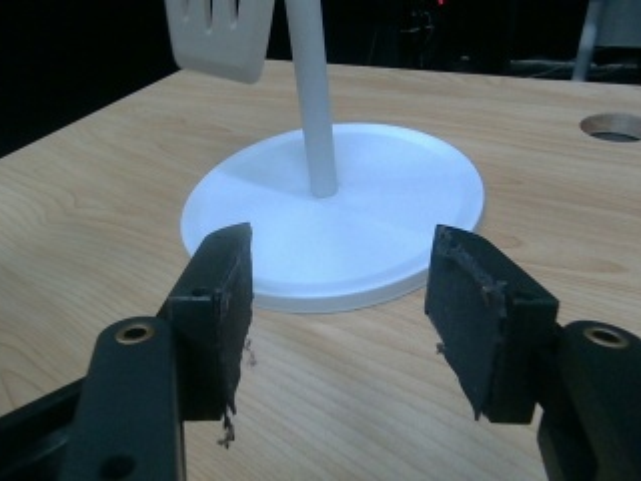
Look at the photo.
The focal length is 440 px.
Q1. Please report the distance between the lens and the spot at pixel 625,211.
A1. 27.1 cm.

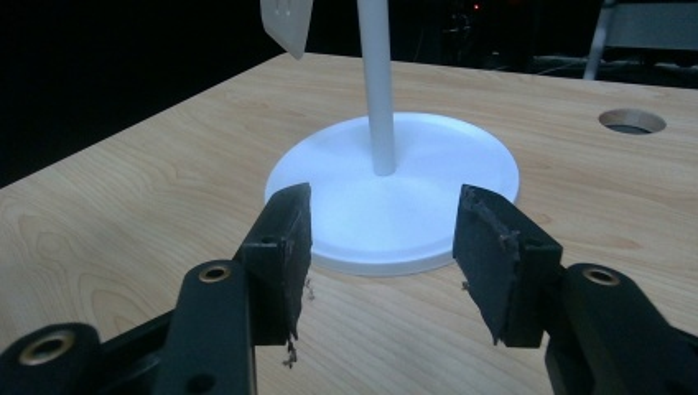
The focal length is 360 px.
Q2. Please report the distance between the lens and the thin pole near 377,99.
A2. 26.0 cm.

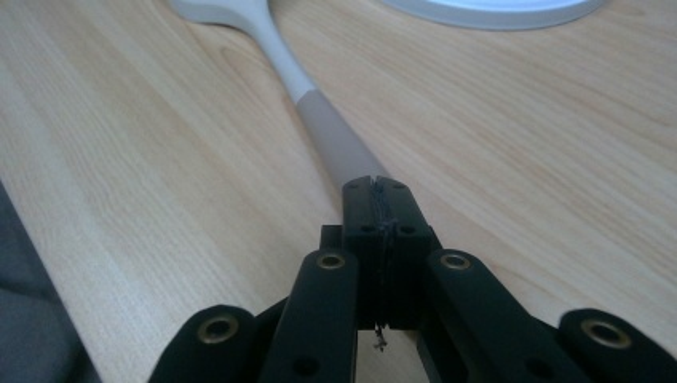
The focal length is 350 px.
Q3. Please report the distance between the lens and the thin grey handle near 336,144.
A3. 15.0 cm.

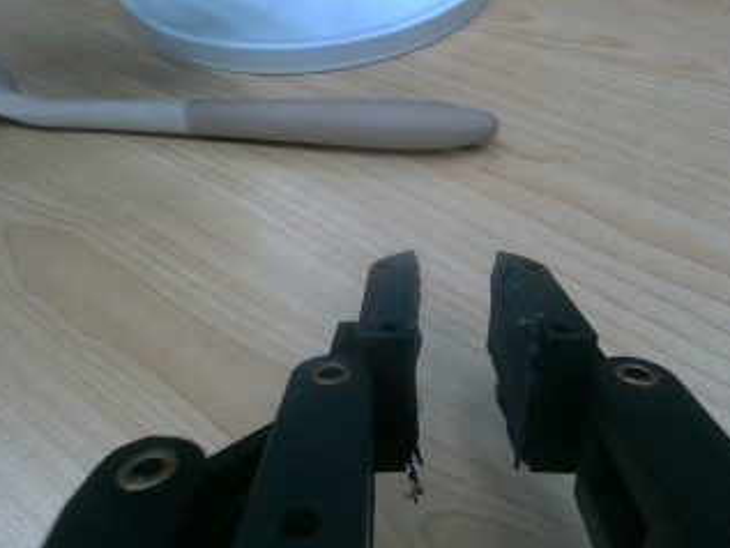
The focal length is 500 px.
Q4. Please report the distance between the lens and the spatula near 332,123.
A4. 18.8 cm.

